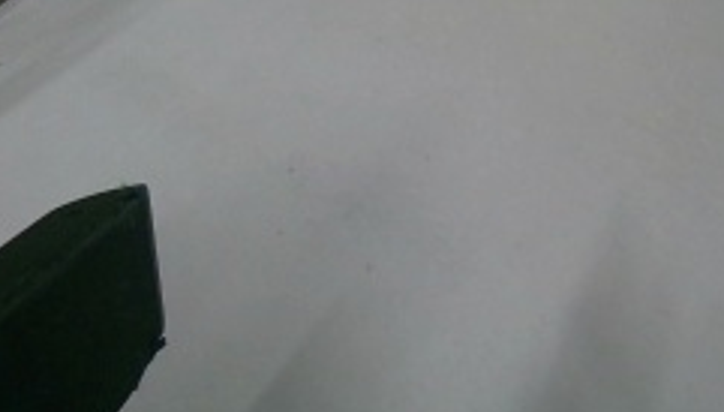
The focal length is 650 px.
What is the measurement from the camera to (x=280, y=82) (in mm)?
172

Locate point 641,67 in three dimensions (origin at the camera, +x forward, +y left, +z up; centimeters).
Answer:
(18.4, -8.2, 4.1)

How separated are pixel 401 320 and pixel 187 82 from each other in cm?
8.4

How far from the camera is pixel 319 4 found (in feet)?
0.626

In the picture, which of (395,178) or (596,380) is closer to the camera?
(596,380)

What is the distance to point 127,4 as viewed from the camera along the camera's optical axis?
0.185 m

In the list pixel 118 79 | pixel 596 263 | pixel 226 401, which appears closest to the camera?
pixel 226 401

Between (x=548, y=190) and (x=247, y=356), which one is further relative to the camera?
(x=548, y=190)

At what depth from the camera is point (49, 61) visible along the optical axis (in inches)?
6.75

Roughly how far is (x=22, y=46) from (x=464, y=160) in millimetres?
118

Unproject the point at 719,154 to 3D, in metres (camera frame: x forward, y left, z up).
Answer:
(0.167, -0.096, 0.014)

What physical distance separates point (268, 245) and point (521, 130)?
0.235ft

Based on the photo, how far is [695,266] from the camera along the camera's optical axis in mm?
147

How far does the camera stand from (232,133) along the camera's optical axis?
16.1 centimetres

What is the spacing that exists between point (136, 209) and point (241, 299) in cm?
6.3

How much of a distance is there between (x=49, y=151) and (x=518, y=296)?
0.111 metres

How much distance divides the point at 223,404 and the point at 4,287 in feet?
0.233

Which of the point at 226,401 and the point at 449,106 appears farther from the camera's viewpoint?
the point at 449,106

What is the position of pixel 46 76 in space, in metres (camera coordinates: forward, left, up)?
(0.169, 0.079, 0.033)

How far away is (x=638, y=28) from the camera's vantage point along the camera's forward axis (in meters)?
0.194

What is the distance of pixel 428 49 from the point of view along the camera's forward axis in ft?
0.599

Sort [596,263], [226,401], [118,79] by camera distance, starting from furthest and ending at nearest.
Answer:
[118,79] → [596,263] → [226,401]

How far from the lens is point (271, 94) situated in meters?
0.169
